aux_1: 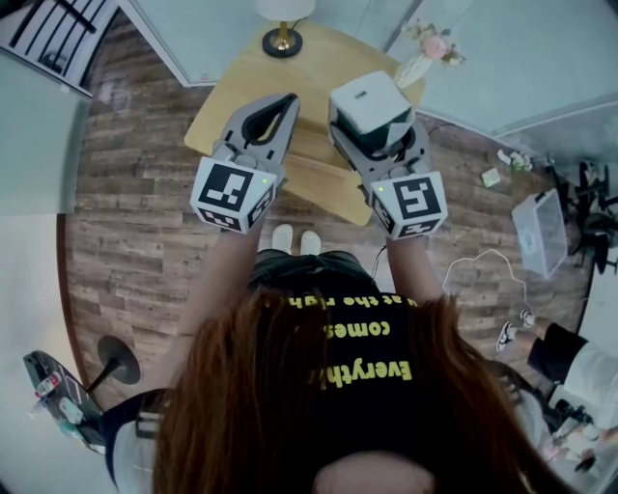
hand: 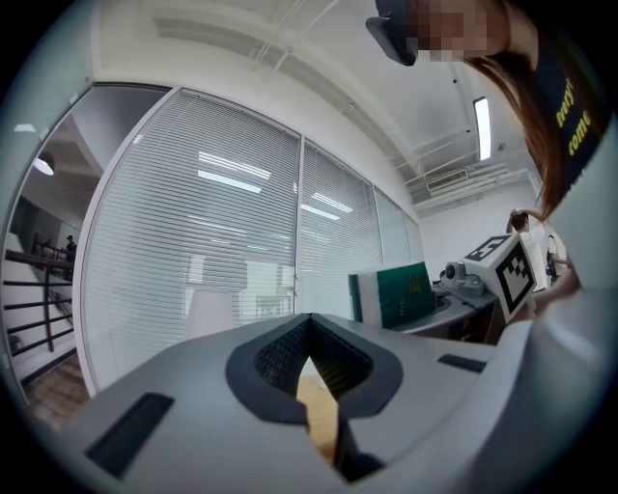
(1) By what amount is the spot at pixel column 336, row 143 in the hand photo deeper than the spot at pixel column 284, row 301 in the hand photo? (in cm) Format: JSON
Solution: {"estimate_cm": 67.1}
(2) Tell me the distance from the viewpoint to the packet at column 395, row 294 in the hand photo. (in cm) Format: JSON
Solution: {"estimate_cm": 11.6}
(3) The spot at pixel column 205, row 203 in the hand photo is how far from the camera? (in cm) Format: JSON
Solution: {"estimate_cm": 60.7}
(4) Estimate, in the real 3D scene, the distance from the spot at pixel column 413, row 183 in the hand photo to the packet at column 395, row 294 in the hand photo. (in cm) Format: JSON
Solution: {"estimate_cm": 393.0}
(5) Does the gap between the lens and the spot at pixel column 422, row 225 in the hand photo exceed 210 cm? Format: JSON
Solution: {"estimate": true}
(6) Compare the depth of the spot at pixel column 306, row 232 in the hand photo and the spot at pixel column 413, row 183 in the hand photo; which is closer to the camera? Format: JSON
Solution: {"estimate": "spot at pixel column 306, row 232 in the hand photo"}
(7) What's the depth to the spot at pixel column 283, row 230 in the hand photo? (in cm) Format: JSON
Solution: {"estimate_cm": 83.5}
